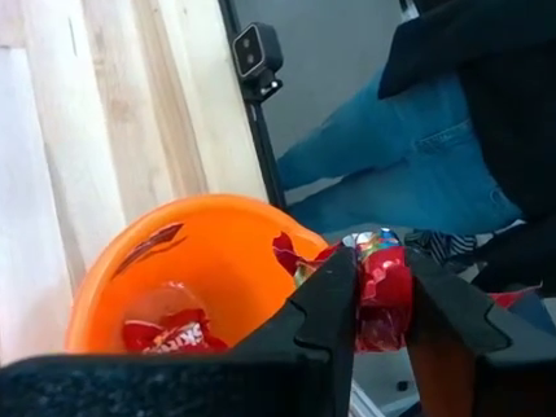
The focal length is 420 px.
1. Relative to the gripper, how far over to the left or right is the red candy located at (x=379, y=281), in metres? Answer in JSON. Positive means right.
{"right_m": -0.002}
